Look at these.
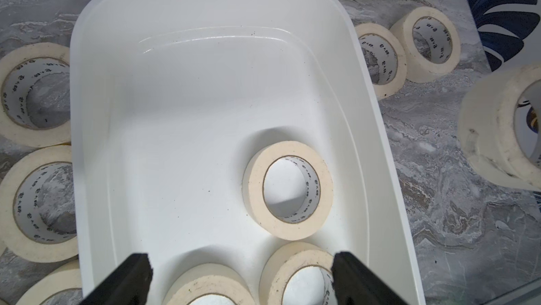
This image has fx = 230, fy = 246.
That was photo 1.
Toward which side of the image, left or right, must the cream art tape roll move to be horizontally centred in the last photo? right
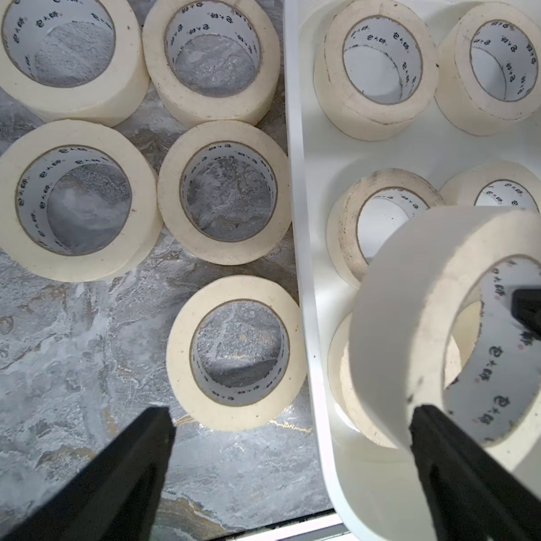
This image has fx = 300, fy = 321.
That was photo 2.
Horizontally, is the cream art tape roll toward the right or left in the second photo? left
